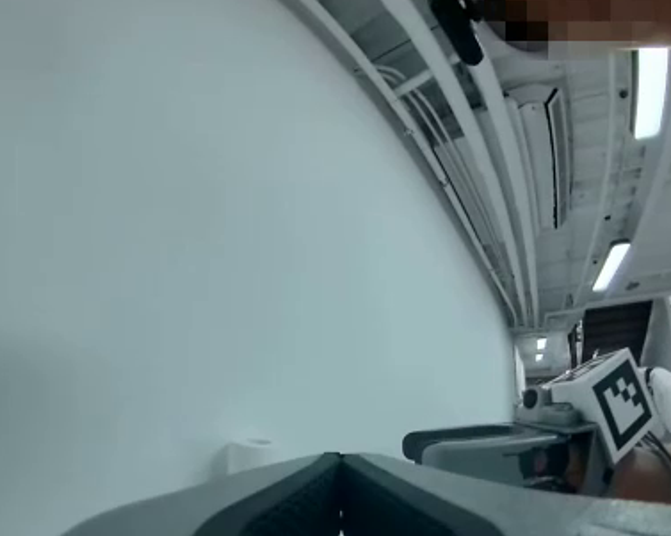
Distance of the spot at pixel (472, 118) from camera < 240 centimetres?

Yes.

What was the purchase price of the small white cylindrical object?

The purchase price cannot be determined from the photo.

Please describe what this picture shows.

A wide-angle view from a gripper shows a large pale wall or panel, a small white cylinder near the gripper, a device bearing a square marker at the right, and a ceiling with pipes and lights.

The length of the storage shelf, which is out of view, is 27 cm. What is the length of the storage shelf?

The length of the storage shelf is 27 cm.

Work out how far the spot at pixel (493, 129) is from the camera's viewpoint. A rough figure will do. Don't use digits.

One hundred thirty-five centimetres.

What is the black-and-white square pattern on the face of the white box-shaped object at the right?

A fiducial marker

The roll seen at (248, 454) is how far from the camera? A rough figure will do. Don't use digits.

Thirty-one centimetres.

